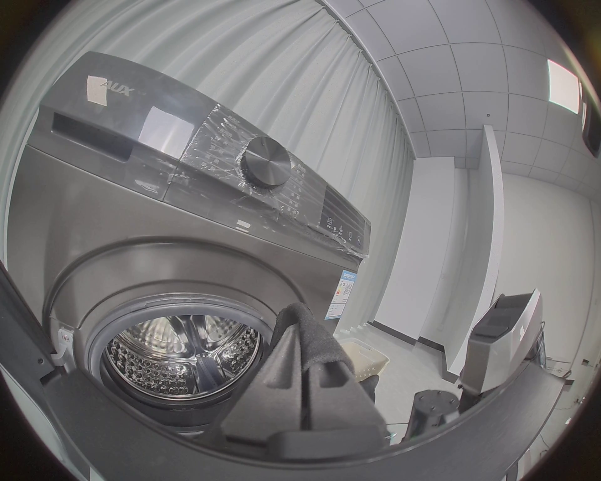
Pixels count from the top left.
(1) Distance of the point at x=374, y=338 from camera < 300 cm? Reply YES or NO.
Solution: YES
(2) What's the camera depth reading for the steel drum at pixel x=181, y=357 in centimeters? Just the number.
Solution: 38.9
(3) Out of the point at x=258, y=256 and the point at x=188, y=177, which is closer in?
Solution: point at x=188, y=177
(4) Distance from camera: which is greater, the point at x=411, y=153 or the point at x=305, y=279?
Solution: point at x=411, y=153
